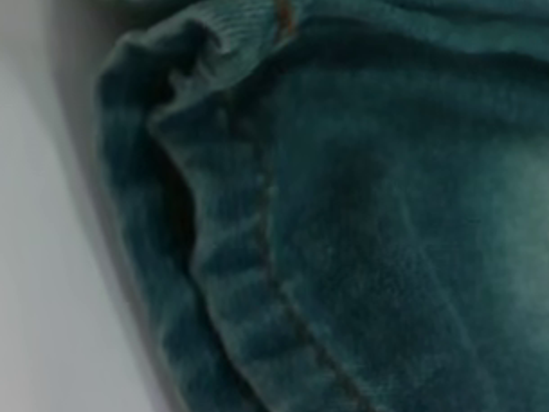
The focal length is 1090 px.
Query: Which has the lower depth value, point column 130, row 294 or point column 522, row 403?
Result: Point column 130, row 294.
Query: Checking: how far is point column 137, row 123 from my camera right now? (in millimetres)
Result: 192 mm.
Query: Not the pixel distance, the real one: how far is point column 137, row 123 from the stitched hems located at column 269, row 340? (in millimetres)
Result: 45 mm.
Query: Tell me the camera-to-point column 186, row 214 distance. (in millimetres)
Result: 197 mm.
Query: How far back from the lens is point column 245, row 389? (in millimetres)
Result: 194 mm.
